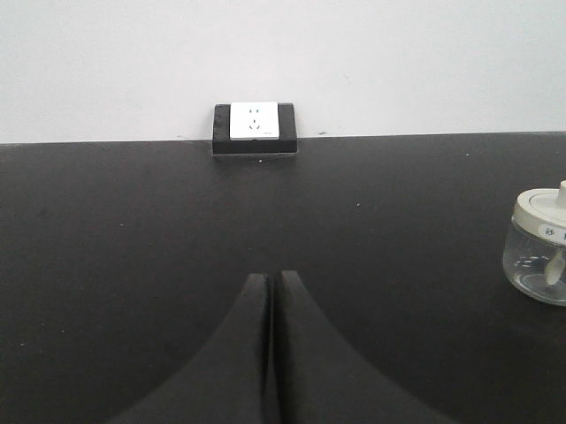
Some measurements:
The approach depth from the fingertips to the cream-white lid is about 8.5 inches.
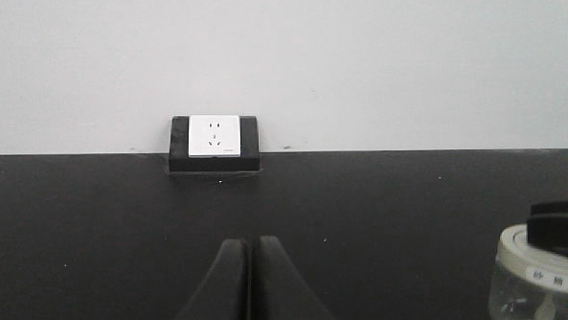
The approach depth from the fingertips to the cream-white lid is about 7.0 inches.
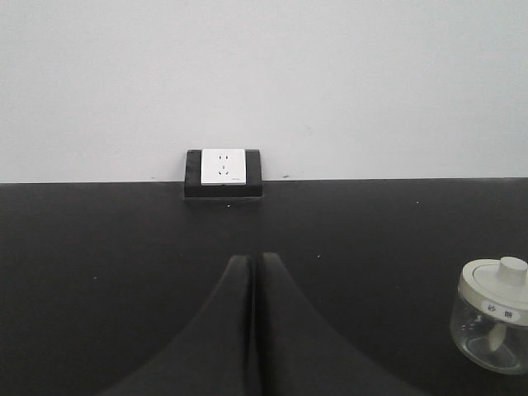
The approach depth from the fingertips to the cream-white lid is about 7.9 inches.
